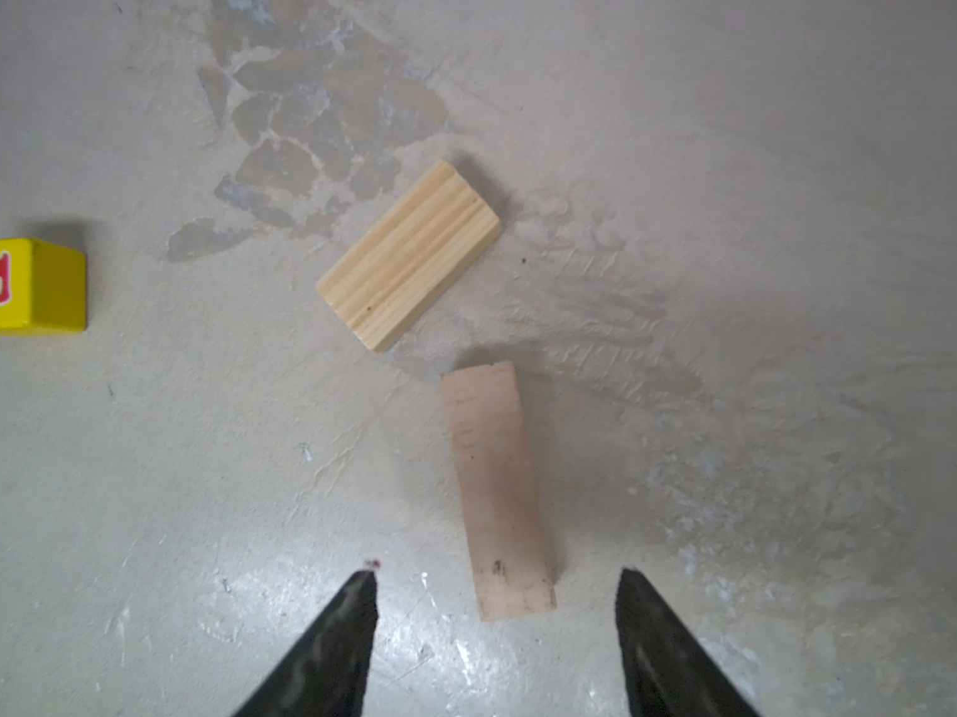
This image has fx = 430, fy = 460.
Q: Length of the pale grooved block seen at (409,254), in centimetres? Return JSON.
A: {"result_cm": 6.0}
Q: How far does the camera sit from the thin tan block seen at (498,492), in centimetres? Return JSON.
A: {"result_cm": 13.6}
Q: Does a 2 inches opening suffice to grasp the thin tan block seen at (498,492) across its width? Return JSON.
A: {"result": true}
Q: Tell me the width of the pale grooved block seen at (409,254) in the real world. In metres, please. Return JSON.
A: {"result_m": 0.030}
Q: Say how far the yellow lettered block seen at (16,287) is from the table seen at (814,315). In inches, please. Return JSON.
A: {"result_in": 10.7}
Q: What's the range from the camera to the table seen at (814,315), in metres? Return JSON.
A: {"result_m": 0.148}
